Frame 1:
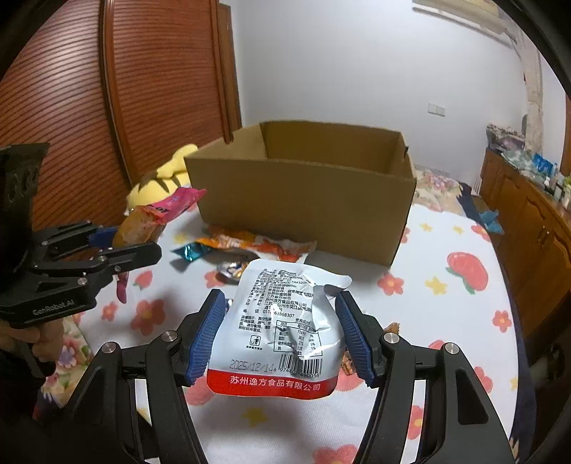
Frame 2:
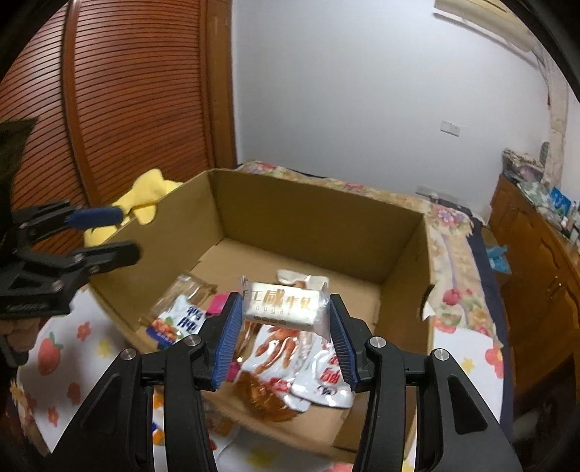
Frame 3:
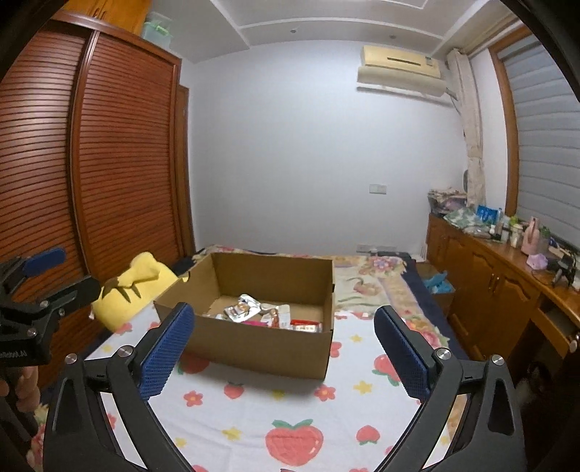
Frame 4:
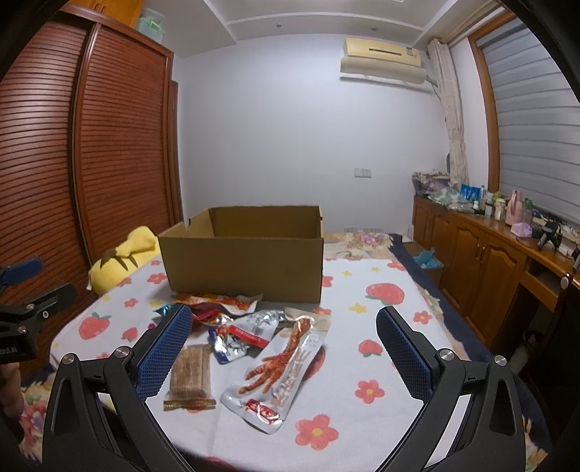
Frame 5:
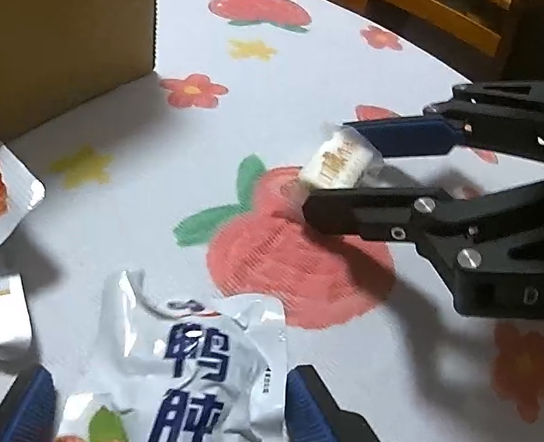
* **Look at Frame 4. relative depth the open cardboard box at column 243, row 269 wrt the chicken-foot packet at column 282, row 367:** 14.4 cm
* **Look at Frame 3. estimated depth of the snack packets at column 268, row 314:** 48.1 cm
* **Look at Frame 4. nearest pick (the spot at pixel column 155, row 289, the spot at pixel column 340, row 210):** The spot at pixel column 155, row 289
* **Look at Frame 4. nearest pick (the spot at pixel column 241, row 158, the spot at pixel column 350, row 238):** The spot at pixel column 350, row 238
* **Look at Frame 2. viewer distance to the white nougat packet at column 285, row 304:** 11.0 cm
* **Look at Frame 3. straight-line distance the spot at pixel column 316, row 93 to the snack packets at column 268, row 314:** 204.7 cm
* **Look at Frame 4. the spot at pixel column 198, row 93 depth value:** 193.0 cm
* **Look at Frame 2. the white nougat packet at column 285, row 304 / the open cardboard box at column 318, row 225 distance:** 18.7 cm
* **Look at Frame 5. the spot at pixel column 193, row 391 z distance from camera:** 10.0 cm
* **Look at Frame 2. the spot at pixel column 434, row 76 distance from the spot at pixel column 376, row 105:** 57.1 cm
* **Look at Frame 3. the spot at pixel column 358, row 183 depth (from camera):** 198.8 cm
